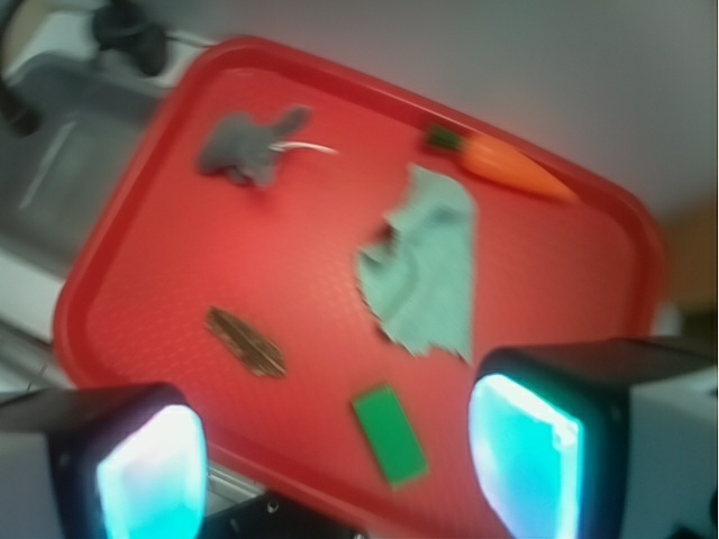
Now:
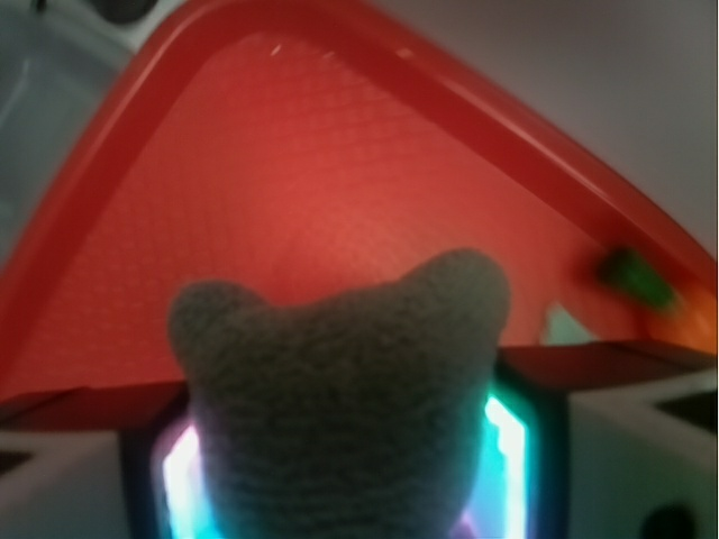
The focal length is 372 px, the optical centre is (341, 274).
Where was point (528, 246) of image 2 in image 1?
[390, 140]
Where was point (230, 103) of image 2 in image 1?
[225, 102]
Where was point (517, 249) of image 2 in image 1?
[385, 143]
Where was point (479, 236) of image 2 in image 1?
[364, 140]
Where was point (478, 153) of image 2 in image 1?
[354, 103]
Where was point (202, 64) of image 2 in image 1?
[206, 86]
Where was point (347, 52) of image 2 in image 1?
[280, 68]
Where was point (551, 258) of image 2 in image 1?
[402, 144]
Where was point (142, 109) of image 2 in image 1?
[178, 111]
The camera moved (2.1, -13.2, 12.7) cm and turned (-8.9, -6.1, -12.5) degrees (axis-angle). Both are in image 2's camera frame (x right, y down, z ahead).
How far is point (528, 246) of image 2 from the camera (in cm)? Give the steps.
In image 1: (390, 140)
Lens distortion: small
Corrected for the turn = (390, 140) rotated by (8.9, 6.1, 12.5) degrees = (473, 86)
Disparity in y = 86 − 246 = -160 px
Pixels from centre = 86 − 274 = -188 px
Depth = (focal length × move down − pixels from centre × move ahead) / disparity = (372 × (-13.2) − (-188) × 12.7) / (-160) = (-4910.4 − (-2387.6)) / (-160) = -2522.8 / (-160) = 15.8 cm
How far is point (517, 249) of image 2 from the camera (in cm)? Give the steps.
In image 1: (385, 143)
Lens distortion: small
Corrected for the turn = (385, 143) rotated by (8.9, 6.1, 12.5) degrees = (467, 89)
Disparity in y = 89 − 249 = -160 px
Pixels from centre = 89 − 274 = -185 px
Depth = (focal length × move down − pixels from centre × move ahead) / disparity = (372 × (-13.2) − (-185) × 12.7) / (-160) = (-4910.4 − (-2349.5)) / (-160) = -2560.9 / (-160) = 16.0 cm
